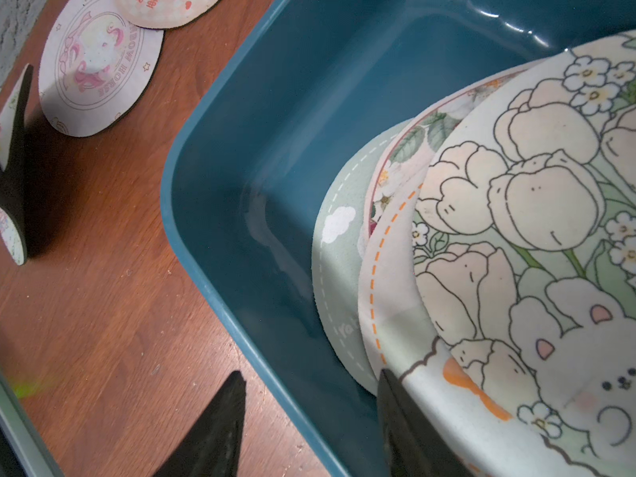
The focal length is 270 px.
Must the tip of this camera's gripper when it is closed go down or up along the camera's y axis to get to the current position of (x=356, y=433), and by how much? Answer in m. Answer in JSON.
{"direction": "down", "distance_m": 0.039}

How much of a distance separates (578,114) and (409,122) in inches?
3.18

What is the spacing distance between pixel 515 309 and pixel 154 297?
0.249m

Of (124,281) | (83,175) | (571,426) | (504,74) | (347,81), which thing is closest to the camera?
(571,426)

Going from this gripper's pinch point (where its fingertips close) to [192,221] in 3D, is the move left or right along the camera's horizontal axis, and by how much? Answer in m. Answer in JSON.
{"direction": "left", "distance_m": 0.072}

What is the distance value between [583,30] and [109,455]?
42.9 cm

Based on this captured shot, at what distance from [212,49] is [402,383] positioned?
10.85 inches

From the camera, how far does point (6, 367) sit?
0.850ft

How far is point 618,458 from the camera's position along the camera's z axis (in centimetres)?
11.4

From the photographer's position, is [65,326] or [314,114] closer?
[314,114]

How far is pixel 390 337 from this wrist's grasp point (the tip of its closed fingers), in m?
0.066

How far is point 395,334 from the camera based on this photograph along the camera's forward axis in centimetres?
14.7

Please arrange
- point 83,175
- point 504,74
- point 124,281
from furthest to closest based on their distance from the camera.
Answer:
1. point 83,175
2. point 124,281
3. point 504,74

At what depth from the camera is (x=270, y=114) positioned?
0.578ft

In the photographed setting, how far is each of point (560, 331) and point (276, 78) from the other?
19.2cm

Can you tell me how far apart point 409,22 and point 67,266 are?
348mm

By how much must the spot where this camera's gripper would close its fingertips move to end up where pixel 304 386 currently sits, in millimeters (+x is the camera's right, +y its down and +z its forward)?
(-6, 18, 35)

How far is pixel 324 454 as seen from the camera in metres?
0.114

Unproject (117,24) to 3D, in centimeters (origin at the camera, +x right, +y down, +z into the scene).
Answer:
(-19.9, -19.7, 25.8)

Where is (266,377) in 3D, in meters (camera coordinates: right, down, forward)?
(-0.024, 0.059, 0.122)

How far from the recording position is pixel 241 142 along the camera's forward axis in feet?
0.568

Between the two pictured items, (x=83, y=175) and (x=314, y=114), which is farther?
(x=83, y=175)

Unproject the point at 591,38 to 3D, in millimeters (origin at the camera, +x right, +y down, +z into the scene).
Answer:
(154, -105, 151)

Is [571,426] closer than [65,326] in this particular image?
Yes

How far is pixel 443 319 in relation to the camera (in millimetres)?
138

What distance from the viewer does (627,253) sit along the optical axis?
120mm

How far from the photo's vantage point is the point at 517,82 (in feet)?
0.468
